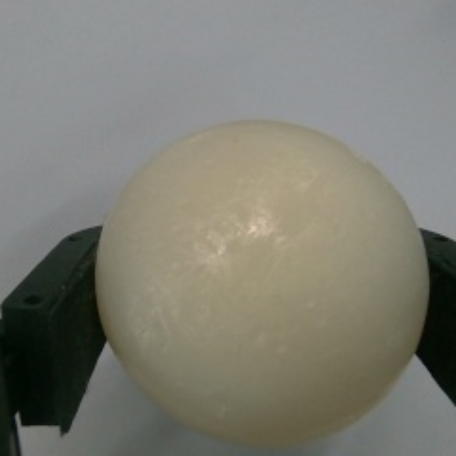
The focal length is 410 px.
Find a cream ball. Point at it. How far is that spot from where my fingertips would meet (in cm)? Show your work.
Where the fingertips would meet: at (242, 255), depth ≈ 11.4 cm
Cream ball: at (261, 266), depth ≈ 6.9 cm
Ahead = object depth - fingertip depth = 6.9 - 11.4 = -4.5 cm
Right of the fingertips ≈ -0.1 cm
Down from the fingertips ≈ -0.1 cm
Total distance = sqrt(ahead^2 + right^2 + down^2) = sqrt((-4.5)^2 + (-0.1)^2 + (-0.1)^2) = 4.5 cm
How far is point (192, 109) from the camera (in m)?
0.187
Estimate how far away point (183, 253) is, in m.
0.071
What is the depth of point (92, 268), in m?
0.083
